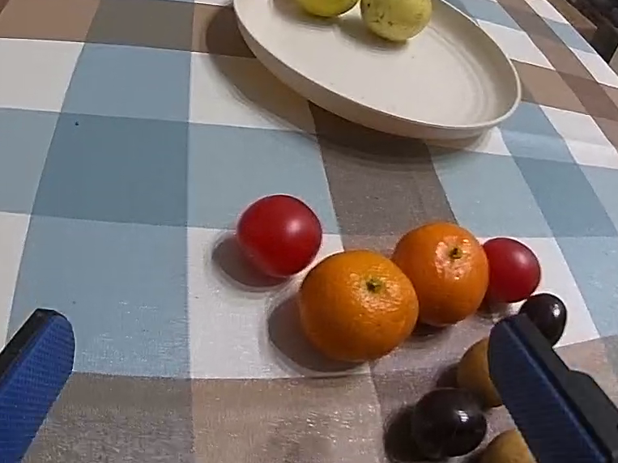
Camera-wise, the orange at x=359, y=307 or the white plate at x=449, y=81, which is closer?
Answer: the orange
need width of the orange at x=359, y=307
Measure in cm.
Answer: Maybe 4.1 cm.
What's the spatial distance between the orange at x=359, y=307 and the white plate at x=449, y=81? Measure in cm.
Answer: 22.5 cm
